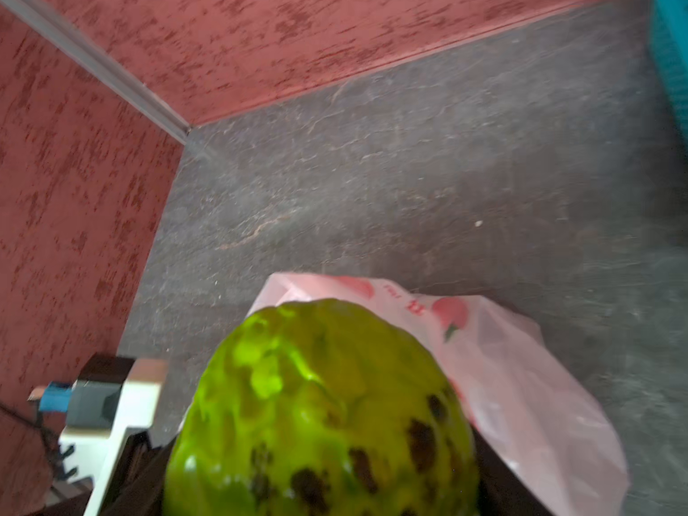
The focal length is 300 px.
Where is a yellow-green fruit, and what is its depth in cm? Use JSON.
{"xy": [327, 459], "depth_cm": 5.3}
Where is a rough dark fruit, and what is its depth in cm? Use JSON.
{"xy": [422, 438], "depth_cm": 5.8}
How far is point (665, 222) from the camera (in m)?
0.281
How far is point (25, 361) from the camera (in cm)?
54.3
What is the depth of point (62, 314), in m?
0.590
